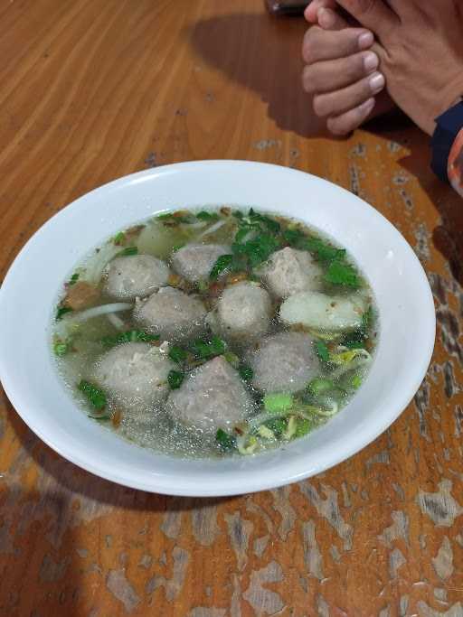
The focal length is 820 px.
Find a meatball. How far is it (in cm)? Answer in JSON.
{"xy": [211, 398], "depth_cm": 37.9}
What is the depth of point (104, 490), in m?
0.381
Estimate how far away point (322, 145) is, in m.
0.565
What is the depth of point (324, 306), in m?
0.424
